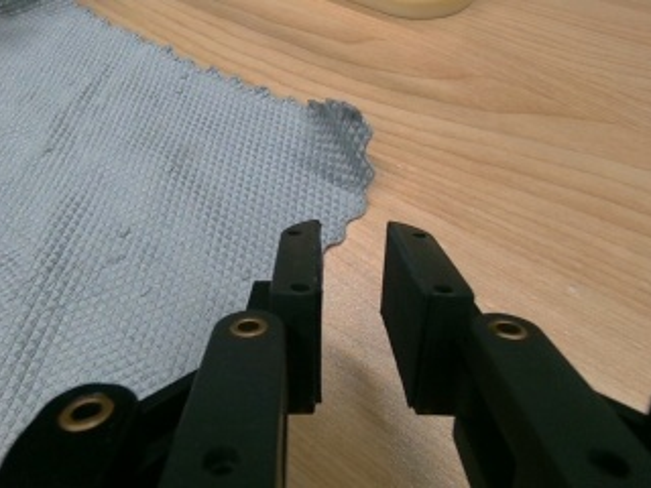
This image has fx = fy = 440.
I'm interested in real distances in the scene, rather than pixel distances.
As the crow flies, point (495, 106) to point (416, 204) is seven centimetres.
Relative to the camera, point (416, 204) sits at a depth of sixteen centimetres.
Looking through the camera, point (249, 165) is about seventeen centimetres away.
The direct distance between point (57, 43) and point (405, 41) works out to seventeen centimetres.
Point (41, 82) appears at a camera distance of twenty centimetres.
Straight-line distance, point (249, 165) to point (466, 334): twelve centimetres.
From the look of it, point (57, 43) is twenty-two centimetres from the camera.
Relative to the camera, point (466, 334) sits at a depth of seven centimetres.
